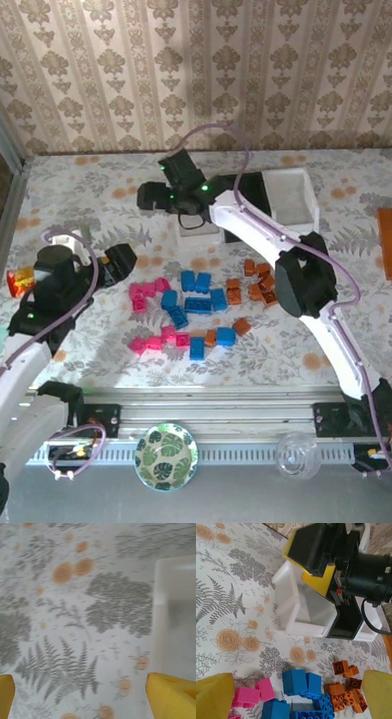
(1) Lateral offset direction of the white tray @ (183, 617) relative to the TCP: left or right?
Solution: Confirmed: right.
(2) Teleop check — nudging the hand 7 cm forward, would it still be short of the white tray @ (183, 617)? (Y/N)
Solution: Y
